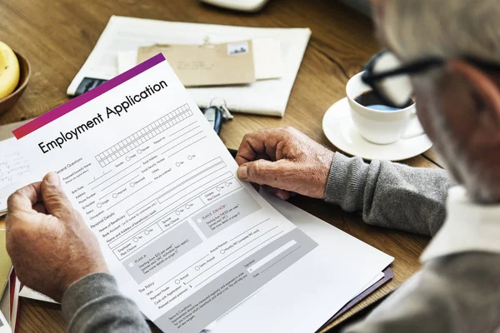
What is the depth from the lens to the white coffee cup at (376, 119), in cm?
98.4
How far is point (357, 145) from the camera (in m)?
1.022
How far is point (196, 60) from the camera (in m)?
1.194
